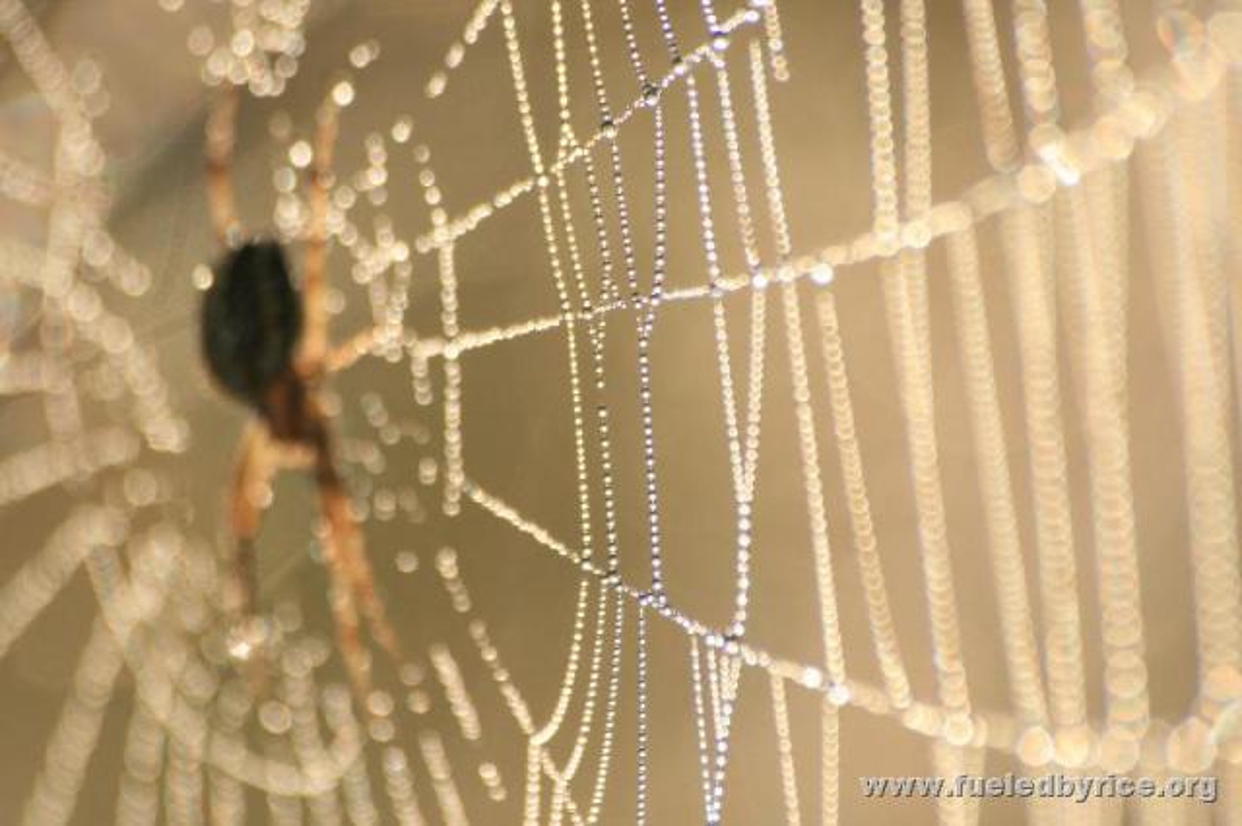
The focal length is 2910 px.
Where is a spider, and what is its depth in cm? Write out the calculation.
Position in the image: (284, 388)
Edge pixels: (231, 92), (359, 691)
Size in the image = √((359 - 231)² + (691 - 92)²) = 613 px
Physical size ≈ 2.2 cm
Depth = focal length × physical size / size in the image = 2910 × 2.2 / 613 = 10.4 cm
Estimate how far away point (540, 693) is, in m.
0.122
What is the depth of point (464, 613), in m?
0.124
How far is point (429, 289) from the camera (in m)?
0.117
